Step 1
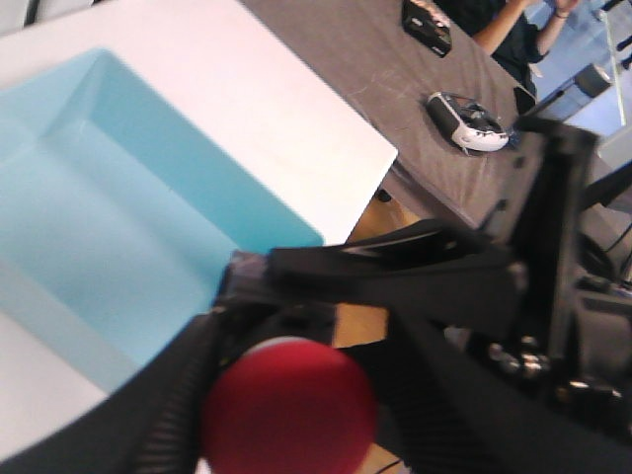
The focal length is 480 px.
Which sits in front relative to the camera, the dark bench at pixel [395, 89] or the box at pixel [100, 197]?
That would be the box.
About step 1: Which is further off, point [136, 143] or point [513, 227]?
Point [136, 143], I'd say.
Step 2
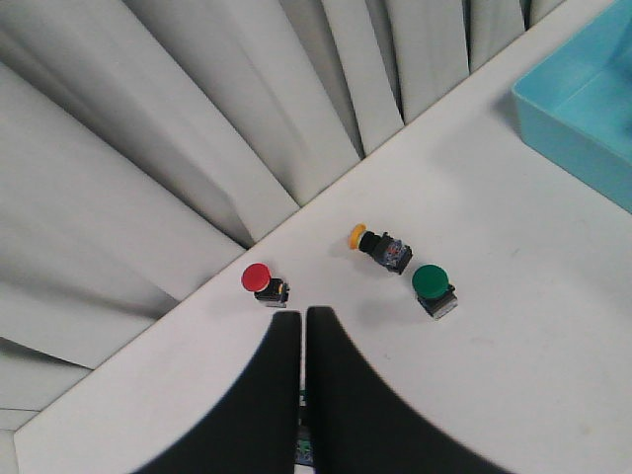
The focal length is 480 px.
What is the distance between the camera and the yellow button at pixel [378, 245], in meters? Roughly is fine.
I'd estimate 0.63 m.
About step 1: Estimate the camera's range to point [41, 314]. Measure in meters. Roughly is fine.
Close to 0.39 m.
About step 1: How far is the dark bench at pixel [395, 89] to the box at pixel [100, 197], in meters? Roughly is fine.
It comes to 0.75 m.
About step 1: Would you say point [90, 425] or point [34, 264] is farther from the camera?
The farther one is point [34, 264].
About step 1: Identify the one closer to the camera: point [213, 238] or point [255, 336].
point [255, 336]
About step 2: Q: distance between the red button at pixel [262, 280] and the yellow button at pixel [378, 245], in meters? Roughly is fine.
Close to 0.16 m.
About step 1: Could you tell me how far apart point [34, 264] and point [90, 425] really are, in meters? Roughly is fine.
Approximately 0.46 m.
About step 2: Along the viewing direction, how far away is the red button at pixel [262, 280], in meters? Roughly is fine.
Roughly 0.61 m from the viewpoint.
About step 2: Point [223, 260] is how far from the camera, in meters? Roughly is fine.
Maybe 0.73 m.
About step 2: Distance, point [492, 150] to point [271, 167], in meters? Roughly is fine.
Around 0.31 m, point to point.
